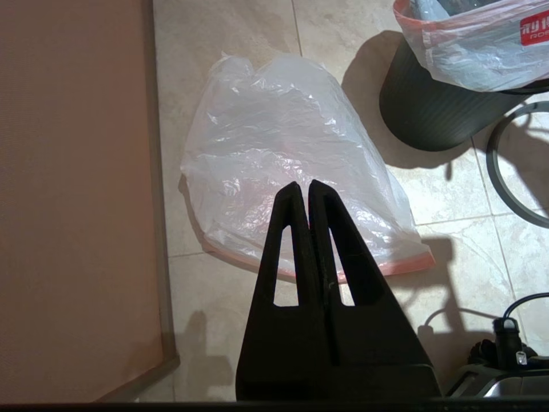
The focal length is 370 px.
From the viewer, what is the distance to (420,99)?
57.6 centimetres

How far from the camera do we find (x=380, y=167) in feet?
1.949

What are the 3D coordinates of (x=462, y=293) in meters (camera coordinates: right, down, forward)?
(0.333, 0.156, 0.660)

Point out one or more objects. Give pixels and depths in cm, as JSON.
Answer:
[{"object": "ribbed round black bin", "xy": [422, 117], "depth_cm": 61.0}]

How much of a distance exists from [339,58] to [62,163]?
605 mm

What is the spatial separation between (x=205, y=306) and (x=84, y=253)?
29.4 cm

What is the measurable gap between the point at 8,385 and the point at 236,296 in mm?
397

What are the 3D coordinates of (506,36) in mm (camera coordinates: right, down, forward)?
(251, -184, 406)

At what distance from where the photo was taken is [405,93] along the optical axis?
60.4 cm

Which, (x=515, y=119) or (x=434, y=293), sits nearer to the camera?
(x=434, y=293)

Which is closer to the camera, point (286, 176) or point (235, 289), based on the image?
point (286, 176)

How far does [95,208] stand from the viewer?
0.430 meters

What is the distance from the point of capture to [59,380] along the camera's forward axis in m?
0.334

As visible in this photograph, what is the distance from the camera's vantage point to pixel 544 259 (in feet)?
2.212

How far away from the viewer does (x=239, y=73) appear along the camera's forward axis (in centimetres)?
56.9

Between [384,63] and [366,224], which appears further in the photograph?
[384,63]

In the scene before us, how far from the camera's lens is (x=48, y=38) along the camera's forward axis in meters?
0.370

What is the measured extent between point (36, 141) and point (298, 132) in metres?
0.340
